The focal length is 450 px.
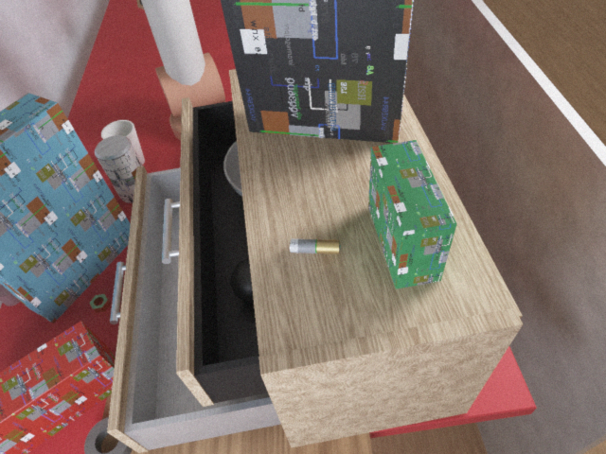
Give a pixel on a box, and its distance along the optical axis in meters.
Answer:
(52, 209), 0.654 meters

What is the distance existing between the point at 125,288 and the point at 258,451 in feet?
0.921

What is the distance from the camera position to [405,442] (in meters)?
1.309

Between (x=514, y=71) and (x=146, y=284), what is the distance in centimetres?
74.4

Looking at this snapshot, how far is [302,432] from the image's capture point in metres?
0.536

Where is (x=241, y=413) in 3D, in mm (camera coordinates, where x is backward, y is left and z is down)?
(-530, 72, 220)

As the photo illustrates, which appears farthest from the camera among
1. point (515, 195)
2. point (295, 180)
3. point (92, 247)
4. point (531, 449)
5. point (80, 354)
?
point (531, 449)

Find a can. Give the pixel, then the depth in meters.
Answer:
(119, 165), 0.806 meters

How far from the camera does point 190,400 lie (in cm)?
60.9

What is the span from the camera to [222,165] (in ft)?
2.391

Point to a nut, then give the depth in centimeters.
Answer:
[98, 301], 74.1 centimeters

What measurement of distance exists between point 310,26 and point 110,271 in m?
0.549

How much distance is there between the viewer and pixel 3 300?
0.740 meters

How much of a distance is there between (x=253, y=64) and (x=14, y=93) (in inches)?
30.35

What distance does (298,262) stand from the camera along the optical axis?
45.7 cm

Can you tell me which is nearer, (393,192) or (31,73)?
(393,192)

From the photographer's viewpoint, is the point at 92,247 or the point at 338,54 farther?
the point at 92,247

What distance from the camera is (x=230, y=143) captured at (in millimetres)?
761

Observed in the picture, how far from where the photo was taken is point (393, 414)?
21.25 inches

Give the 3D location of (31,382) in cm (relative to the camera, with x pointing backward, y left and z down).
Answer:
(-56.5, 34.1, 19.6)
